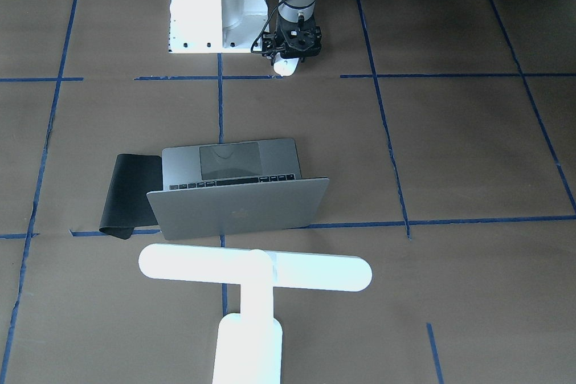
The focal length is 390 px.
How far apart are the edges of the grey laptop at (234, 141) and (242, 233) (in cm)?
21.6
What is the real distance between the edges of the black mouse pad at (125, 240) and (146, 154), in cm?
19.8
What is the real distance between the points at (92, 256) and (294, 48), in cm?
59.5
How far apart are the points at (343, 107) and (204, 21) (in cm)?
42.6
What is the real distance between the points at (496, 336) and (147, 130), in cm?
85.4
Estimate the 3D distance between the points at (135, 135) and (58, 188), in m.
0.201
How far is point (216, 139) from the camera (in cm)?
92.1
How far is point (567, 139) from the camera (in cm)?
96.9
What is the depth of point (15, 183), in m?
0.852
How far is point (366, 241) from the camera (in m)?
0.841
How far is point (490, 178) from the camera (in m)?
0.918
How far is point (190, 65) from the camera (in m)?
1.012
